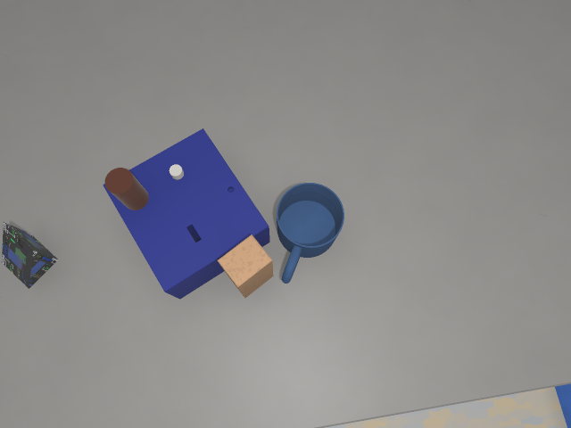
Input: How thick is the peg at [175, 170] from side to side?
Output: 1.3cm
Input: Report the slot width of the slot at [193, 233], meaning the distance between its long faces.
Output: 0.7cm
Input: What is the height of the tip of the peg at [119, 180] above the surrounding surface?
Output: 5.0cm
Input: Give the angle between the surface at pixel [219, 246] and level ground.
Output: 0 degrees
